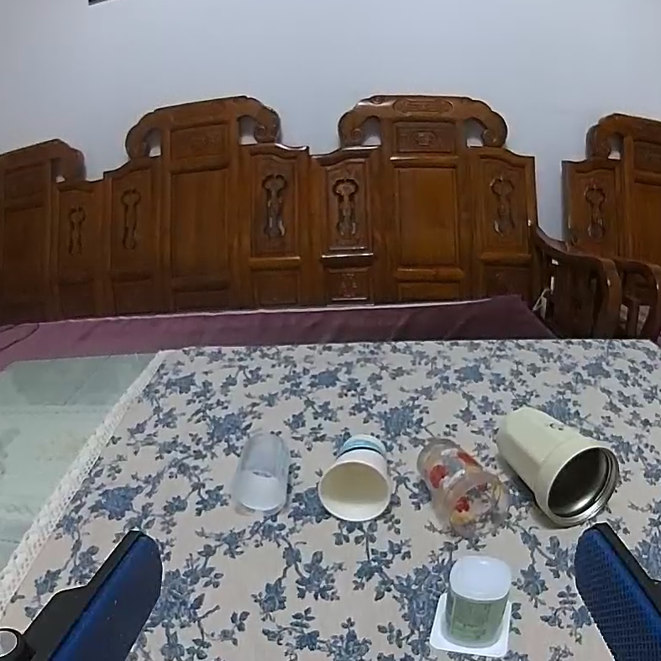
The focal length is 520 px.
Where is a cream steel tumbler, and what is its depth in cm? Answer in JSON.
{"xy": [556, 468], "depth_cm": 46.2}
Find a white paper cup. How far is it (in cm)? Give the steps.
Location: (356, 480)
Edge pixels: (317, 485), (389, 474)
Span in the image = sqrt((389 - 317)^2 + (485 - 474)^2) = 73 px
Actual span ≈ 7.3 cm
Depth = focal length * actual span / span in the image = 520 * 7.3 / 73 = 52.0 cm
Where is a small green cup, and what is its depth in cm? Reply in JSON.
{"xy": [480, 594], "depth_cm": 34.8}
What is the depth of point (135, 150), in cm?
145.0
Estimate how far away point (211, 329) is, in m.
1.383
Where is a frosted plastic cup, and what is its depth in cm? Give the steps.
Location: (264, 474)
Edge pixels: (256, 512), (272, 432)
Span in the image = sqrt((272 - 256)^2 + (512 - 432)^2) = 82 px
Actual span ≈ 9.0 cm
Depth = focal length * actual span / span in the image = 520 * 9.0 / 82 = 57.1 cm
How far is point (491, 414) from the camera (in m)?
0.708
